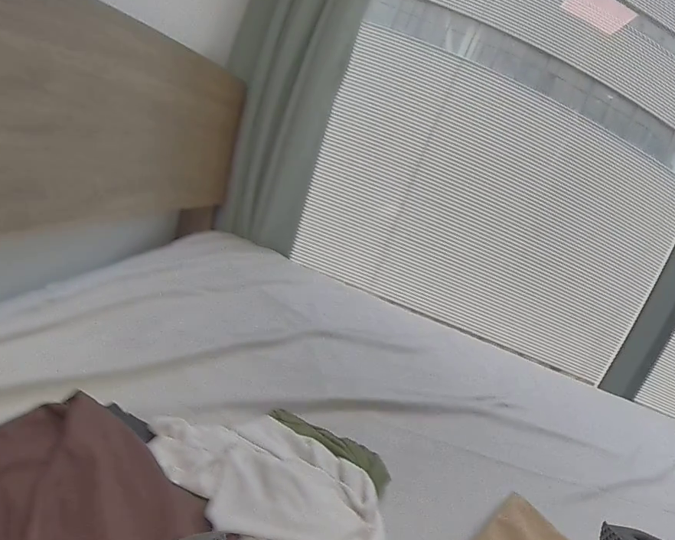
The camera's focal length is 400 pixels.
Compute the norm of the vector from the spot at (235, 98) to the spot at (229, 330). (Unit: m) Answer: 0.778 m
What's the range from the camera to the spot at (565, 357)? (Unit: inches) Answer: 51.2 in
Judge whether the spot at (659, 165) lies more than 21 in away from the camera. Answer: Yes
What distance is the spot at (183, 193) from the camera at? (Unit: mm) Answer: 1061 mm
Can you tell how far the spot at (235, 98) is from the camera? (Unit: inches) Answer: 45.8 in
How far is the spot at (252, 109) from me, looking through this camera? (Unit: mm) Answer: 1202 mm
